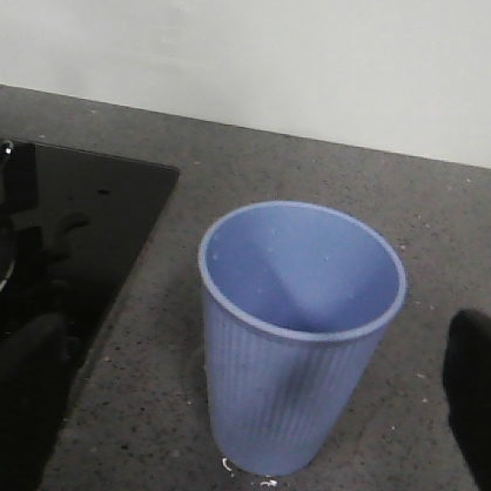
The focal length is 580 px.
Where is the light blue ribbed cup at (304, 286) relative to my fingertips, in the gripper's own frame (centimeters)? right: 1.8cm, down: 6.5cm, forward: 14.3cm
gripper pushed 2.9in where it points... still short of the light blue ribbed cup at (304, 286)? yes
